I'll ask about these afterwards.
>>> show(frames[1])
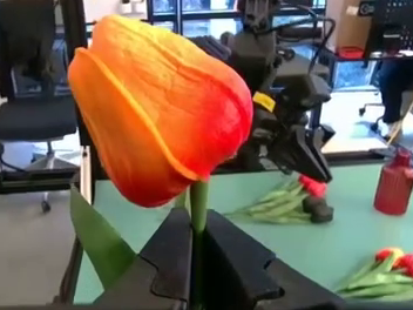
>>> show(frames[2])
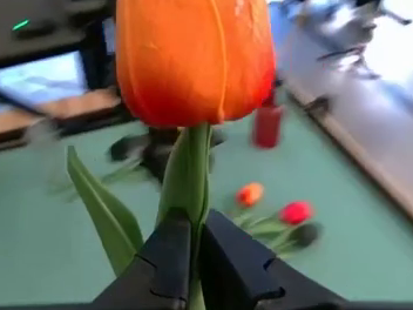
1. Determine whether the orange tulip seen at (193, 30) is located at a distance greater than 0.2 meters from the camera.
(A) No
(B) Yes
A
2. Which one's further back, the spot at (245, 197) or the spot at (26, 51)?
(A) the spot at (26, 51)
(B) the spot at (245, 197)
A
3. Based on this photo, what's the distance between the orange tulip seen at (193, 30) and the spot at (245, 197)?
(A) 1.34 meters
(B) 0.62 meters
B
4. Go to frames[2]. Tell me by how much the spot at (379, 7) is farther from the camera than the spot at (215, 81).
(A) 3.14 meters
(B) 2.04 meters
A
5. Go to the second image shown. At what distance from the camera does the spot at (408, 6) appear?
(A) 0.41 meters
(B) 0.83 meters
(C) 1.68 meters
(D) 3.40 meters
D
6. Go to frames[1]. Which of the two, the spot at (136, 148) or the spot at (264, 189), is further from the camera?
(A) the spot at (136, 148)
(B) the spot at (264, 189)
B
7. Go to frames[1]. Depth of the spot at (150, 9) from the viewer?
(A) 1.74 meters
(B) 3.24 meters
B
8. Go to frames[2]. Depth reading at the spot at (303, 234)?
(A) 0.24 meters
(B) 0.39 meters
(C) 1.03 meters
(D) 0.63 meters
D
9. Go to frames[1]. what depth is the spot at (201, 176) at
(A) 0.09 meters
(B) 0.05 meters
A
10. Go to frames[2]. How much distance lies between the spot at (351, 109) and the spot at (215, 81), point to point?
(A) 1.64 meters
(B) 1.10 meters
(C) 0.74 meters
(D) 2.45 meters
D
